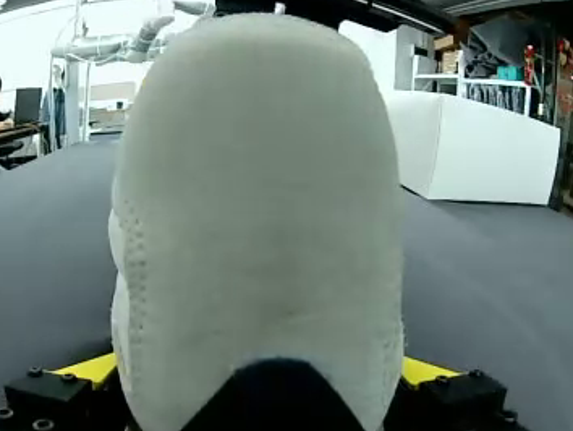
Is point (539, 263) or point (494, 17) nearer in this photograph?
point (539, 263)

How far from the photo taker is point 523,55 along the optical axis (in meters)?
2.400

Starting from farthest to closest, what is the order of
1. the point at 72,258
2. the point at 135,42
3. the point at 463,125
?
1. the point at 135,42
2. the point at 463,125
3. the point at 72,258

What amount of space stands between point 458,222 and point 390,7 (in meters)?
0.303

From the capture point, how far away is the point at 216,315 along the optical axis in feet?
0.201

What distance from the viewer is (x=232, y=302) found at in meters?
0.061

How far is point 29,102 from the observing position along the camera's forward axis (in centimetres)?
162.1

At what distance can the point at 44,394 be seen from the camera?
5.5 cm

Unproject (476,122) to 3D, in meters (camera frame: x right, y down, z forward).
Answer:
(0.259, -0.127, 0.398)

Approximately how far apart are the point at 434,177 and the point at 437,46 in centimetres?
489.2

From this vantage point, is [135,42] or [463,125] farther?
[135,42]

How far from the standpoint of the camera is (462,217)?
372mm

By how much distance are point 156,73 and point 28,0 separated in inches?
223.65

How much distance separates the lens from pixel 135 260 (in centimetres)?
6.3

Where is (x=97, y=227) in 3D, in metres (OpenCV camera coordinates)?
(-0.165, 0.009, 0.266)

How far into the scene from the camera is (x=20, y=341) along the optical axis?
123 millimetres

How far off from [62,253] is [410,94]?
463mm

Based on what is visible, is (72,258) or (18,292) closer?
(18,292)

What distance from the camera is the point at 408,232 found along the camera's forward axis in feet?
1.016

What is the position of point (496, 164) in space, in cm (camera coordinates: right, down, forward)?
(31.0, -7.8, 43.0)

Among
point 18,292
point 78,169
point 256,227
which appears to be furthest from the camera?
point 78,169

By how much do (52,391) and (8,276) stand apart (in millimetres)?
177

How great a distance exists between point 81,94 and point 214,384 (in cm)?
222.0
